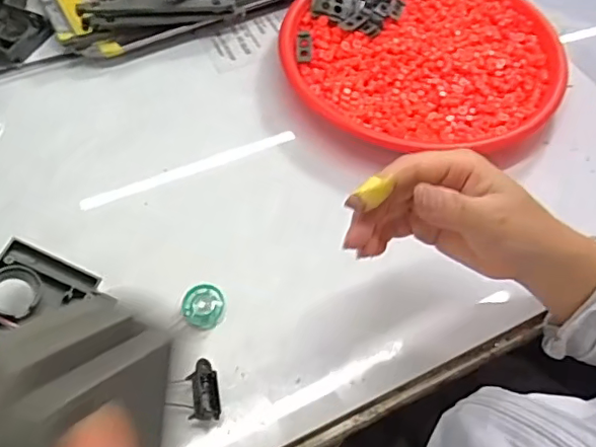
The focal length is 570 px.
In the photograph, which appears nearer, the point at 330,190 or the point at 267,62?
the point at 330,190

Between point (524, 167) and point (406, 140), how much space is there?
112 mm

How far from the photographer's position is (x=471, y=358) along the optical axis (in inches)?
15.39

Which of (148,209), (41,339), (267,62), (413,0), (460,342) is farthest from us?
(413,0)

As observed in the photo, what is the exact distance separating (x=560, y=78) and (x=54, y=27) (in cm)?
47.1

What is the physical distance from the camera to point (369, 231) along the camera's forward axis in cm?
31.1

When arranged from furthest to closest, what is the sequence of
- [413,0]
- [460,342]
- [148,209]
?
[413,0], [148,209], [460,342]

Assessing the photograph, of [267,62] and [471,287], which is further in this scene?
[267,62]

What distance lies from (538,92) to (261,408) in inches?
14.22

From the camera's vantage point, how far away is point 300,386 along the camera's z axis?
0.380m

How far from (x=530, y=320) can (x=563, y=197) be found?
138 mm

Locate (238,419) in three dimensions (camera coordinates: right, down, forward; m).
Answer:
(-0.037, 0.122, 0.367)

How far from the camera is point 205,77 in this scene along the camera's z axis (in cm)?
53.3

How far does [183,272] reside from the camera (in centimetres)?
41.9

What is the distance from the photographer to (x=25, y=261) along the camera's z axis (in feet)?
1.234

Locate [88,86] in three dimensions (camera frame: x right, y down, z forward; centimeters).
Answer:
(-19.1, -12.6, 52.2)

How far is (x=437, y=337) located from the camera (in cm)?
39.1

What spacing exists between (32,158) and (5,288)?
149mm

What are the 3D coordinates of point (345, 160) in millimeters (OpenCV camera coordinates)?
(38, -51, 455)

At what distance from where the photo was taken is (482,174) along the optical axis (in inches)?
12.24

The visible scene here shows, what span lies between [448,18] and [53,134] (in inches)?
15.34

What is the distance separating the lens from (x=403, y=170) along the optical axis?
0.304 meters

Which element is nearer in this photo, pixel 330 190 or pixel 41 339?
pixel 41 339
